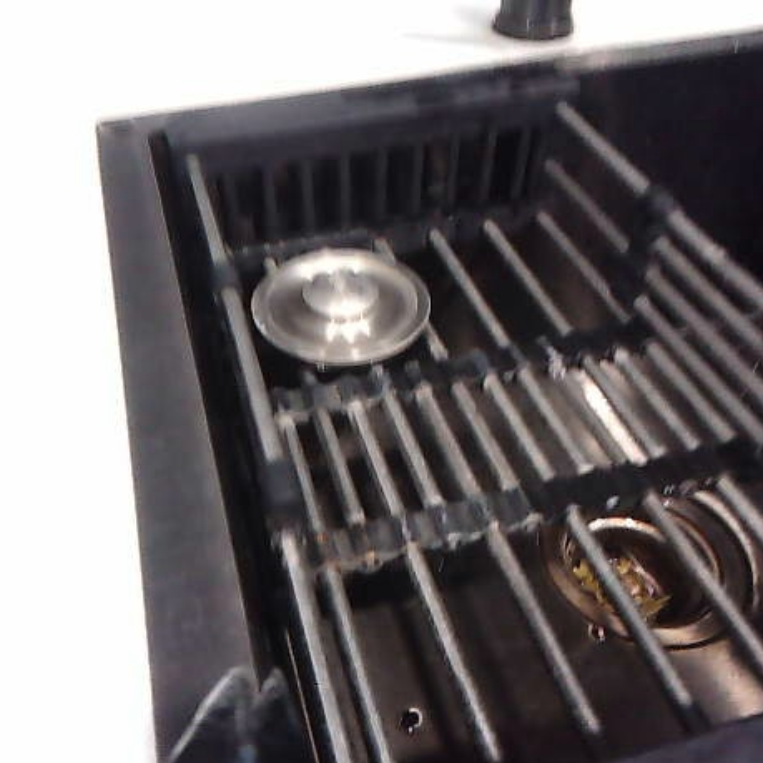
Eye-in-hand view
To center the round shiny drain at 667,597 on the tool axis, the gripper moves 20.2 centimeters to the right and 23.2 centimeters down.
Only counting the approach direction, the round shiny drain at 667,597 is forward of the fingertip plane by 26.5 centimeters.
